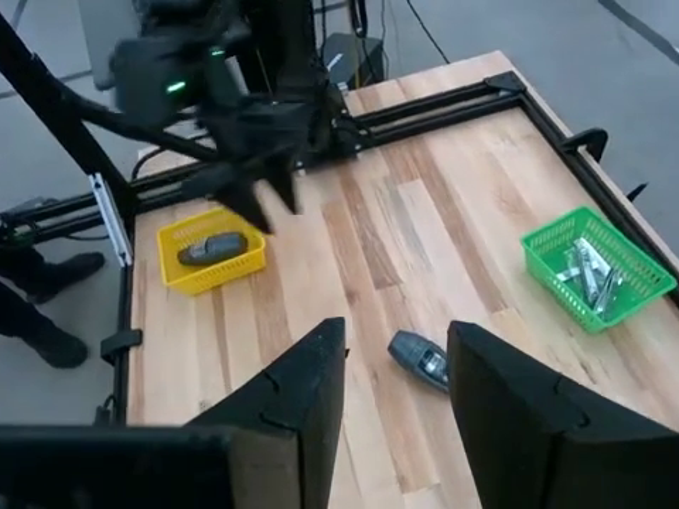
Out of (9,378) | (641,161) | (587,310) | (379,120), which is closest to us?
(587,310)

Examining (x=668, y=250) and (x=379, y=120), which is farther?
(x=379, y=120)

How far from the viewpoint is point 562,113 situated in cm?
216.4

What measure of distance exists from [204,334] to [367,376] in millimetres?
245

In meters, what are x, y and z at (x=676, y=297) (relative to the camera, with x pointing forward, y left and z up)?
(0.566, -0.430, -0.055)

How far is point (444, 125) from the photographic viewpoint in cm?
83.4

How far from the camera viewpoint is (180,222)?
0.731 metres

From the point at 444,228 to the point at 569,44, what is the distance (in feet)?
7.773

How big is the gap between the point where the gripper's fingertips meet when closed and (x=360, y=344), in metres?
0.513

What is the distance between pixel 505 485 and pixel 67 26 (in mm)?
4372

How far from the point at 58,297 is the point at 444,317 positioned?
1881 mm

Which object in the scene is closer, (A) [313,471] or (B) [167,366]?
(A) [313,471]

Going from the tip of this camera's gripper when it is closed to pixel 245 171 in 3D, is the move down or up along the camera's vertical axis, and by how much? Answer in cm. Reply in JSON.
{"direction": "up", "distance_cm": 10.7}

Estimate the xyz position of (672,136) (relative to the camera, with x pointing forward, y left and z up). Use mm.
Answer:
(1972, -1475, 523)

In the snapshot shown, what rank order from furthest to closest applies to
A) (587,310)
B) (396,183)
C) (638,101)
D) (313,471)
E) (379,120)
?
(638,101), (379,120), (396,183), (587,310), (313,471)

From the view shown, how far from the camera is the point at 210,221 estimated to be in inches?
29.49

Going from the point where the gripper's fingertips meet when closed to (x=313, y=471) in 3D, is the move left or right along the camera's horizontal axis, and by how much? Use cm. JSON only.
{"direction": "left", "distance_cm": 1.8}

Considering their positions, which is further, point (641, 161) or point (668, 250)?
point (641, 161)

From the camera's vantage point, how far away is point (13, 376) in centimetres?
173.6

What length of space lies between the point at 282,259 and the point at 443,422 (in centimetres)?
33.9

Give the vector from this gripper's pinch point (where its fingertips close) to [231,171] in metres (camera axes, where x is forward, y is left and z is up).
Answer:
(0.366, 0.124, 0.104)

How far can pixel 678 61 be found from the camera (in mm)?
2245

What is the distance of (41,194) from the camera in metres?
2.432

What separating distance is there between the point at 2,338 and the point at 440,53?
2.530m

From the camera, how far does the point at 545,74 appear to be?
2355 mm

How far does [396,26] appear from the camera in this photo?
282.5cm

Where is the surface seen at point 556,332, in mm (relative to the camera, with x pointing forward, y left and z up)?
(573, -277, -100)
